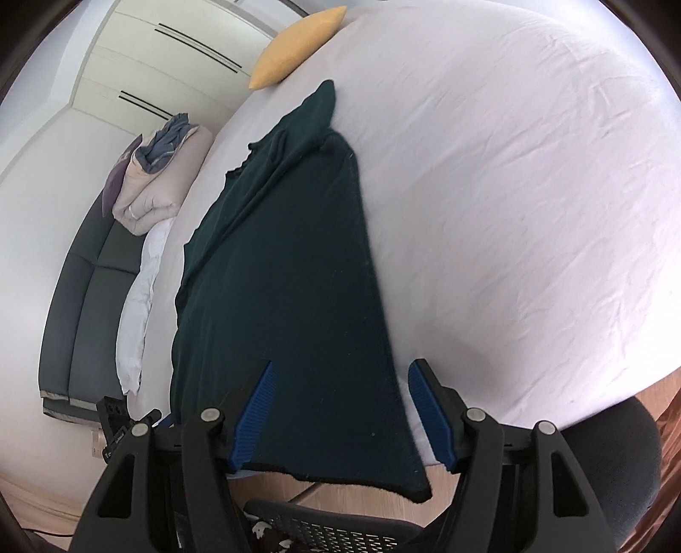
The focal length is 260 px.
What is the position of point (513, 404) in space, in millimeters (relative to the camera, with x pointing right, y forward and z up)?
(80, 93, -52)

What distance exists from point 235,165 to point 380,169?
0.531 meters

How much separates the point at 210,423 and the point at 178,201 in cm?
151.3

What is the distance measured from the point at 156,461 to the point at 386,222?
0.179 metres

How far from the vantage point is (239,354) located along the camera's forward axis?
258 millimetres

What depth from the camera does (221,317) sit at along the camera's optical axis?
31.2 centimetres

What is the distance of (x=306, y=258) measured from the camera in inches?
8.69

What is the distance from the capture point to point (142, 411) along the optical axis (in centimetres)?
68.5

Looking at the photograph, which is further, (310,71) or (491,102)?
(310,71)

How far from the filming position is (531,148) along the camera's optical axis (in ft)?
0.341

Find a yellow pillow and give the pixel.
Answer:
(297, 43)

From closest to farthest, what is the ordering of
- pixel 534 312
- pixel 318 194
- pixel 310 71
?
pixel 534 312 → pixel 318 194 → pixel 310 71

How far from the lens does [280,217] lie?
0.274m

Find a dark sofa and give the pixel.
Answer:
(94,289)

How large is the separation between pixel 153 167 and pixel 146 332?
2.879 ft

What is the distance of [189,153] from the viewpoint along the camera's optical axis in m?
1.199

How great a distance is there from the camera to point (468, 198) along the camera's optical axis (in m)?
0.132

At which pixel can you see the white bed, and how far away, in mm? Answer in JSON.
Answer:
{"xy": [511, 192], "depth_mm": 112}

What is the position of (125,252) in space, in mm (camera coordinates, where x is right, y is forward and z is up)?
(-1497, 1347, 272)

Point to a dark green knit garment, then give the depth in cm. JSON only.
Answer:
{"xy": [289, 276], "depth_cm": 23.1}

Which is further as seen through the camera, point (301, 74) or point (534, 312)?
point (301, 74)
